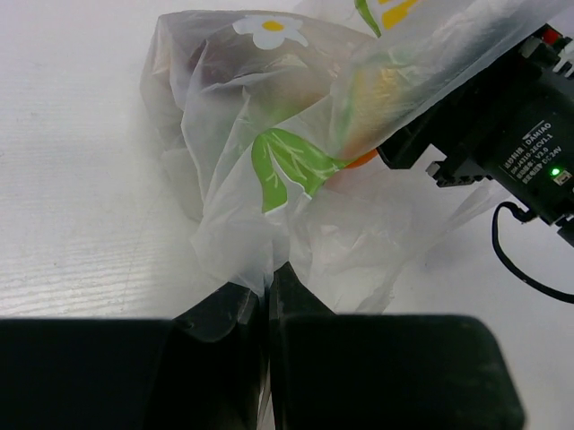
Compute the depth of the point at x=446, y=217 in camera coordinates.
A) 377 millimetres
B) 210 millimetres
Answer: A
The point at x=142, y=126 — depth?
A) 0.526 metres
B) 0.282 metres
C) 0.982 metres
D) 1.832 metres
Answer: B
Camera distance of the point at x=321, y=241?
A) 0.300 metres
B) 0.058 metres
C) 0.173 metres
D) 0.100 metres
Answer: A
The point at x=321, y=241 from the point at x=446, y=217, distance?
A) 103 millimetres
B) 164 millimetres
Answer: B
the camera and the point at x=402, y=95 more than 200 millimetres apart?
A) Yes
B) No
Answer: B
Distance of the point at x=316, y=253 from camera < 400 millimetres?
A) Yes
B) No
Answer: A
